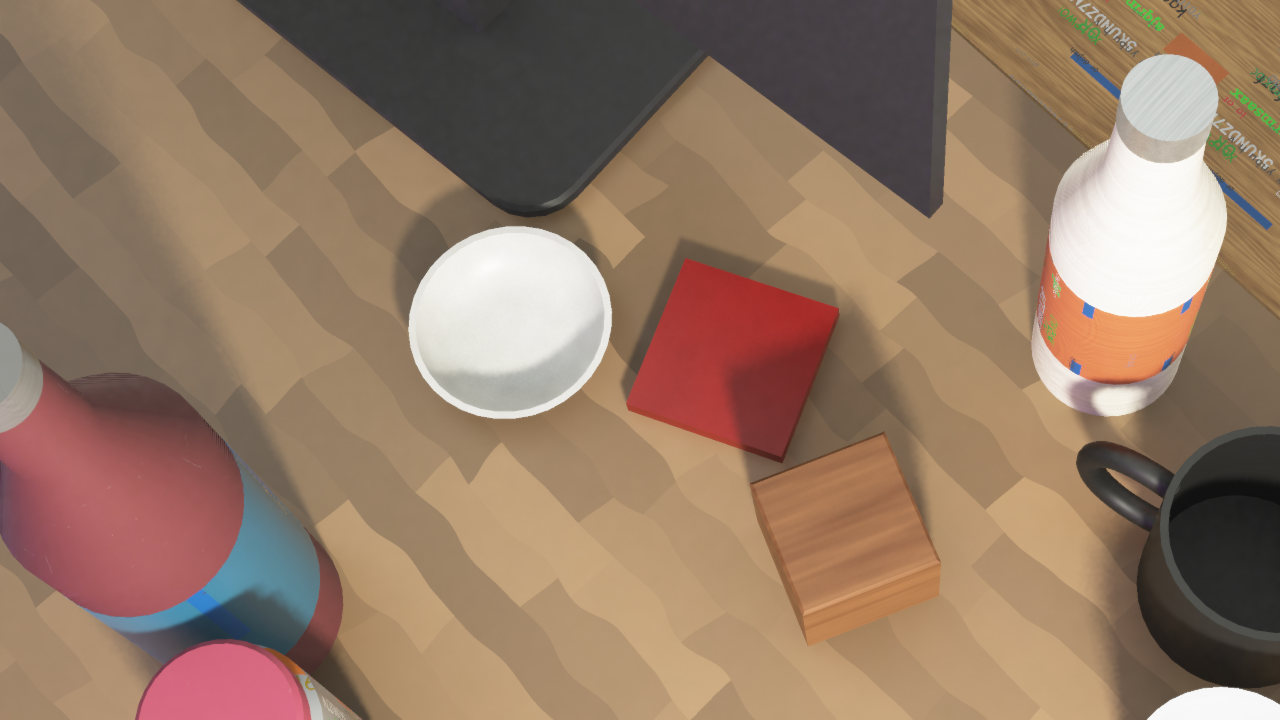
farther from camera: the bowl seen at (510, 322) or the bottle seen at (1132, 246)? bowl
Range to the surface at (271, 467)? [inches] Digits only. 37.4
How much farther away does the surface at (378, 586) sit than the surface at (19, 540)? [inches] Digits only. 7.5
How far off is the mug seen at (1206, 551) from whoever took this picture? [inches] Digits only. 35.1
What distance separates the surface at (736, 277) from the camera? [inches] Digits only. 37.2
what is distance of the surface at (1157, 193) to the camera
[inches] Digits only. 29.3
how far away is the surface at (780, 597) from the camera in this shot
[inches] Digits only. 35.8
